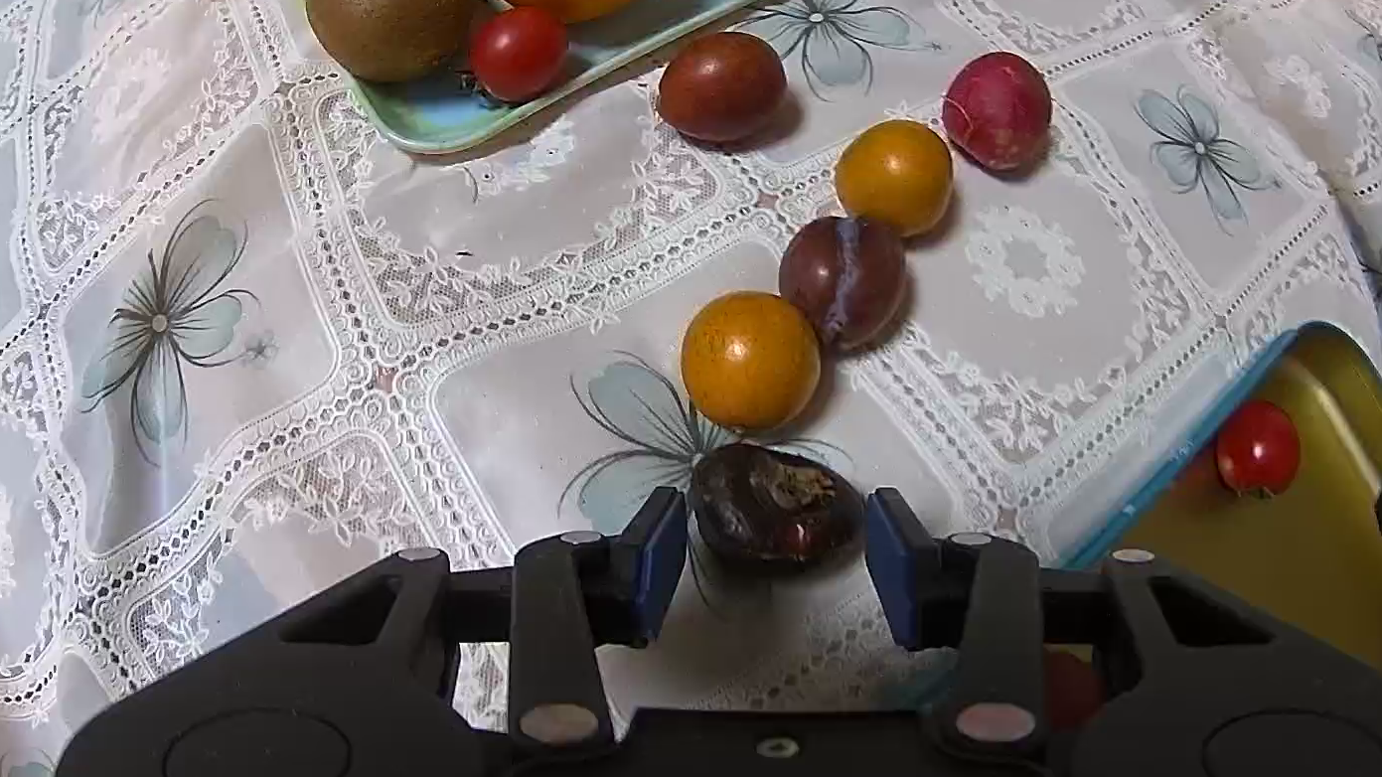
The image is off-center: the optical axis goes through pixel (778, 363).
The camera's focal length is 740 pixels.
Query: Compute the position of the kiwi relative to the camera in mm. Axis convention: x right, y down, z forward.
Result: -124, -105, 196
